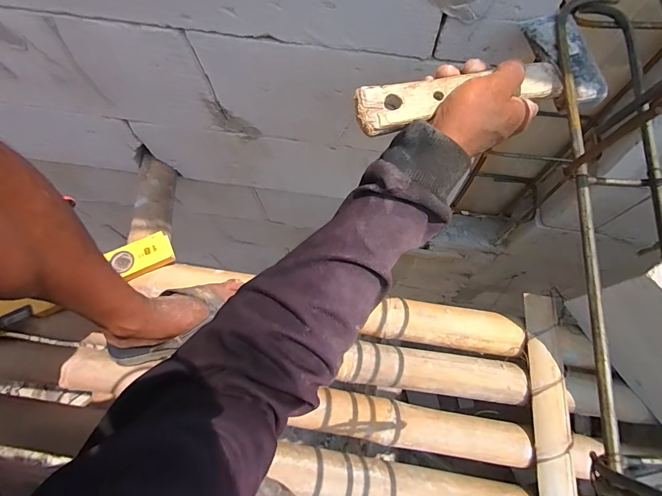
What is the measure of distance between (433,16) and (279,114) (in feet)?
0.888

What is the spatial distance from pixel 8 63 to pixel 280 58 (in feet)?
1.367

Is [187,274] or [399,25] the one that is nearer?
[399,25]

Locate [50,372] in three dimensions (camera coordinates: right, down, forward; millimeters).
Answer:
(-418, 185, 601)

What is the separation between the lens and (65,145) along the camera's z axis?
768 mm

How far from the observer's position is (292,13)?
0.388 metres

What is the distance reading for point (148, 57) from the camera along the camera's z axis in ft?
1.623

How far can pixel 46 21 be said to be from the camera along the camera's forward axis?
1.540 feet

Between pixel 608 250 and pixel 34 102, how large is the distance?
114.2 centimetres

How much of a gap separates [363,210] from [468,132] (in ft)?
0.332

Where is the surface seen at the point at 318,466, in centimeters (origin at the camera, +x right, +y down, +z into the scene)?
(-1.4, 29.7, 52.4)

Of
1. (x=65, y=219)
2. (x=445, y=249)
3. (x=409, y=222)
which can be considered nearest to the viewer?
(x=409, y=222)

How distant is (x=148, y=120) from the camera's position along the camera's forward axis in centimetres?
63.8

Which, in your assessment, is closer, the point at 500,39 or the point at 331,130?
the point at 500,39

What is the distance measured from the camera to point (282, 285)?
29.0 centimetres

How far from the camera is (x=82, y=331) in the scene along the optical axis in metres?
0.633

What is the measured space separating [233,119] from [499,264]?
35.22 inches

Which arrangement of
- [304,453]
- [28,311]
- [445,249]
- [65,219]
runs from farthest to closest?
[445,249] → [28,311] → [304,453] → [65,219]

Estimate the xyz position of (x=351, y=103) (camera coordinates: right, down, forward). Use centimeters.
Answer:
(2.9, -20.1, 50.7)

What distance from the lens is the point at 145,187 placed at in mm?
754

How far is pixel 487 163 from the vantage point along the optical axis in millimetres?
742

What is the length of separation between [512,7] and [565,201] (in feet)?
1.609

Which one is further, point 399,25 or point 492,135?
point 399,25
